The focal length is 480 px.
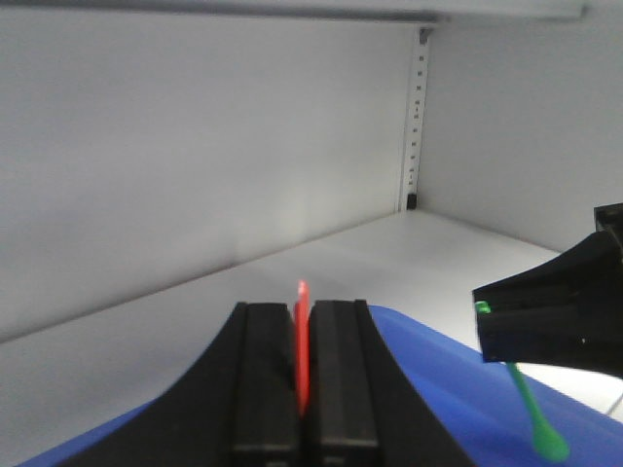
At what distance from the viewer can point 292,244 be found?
1.994 ft

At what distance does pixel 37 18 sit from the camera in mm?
377

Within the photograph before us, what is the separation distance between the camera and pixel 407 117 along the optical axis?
680mm

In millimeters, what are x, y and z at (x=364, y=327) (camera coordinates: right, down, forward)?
(14, 26, 107)

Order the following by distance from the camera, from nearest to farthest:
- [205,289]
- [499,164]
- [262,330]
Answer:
[262,330]
[205,289]
[499,164]

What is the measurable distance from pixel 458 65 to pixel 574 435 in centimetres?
48.2

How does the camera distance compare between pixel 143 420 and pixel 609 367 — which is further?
pixel 609 367

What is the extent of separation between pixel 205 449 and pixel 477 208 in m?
0.646

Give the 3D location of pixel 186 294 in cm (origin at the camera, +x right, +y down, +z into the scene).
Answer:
(-11.8, 8.3, 48.8)

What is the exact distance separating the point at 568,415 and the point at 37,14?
1.538 ft

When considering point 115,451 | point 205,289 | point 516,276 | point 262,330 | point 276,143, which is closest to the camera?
point 115,451

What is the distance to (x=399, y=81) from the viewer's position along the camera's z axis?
658 mm

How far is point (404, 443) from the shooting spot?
0.073m

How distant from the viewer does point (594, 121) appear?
1.720ft

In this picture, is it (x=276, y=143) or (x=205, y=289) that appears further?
(x=276, y=143)

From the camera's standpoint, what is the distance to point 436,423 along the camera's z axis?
3.04 inches

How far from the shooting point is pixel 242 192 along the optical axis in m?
0.539

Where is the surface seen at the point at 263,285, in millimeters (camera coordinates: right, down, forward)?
(-41, 77, 506)

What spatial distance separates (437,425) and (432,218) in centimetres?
64.2

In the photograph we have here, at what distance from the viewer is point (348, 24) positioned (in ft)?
1.901

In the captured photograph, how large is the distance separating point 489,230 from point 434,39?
0.885 ft

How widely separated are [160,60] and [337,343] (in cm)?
40.8

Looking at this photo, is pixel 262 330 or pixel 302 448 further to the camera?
pixel 262 330
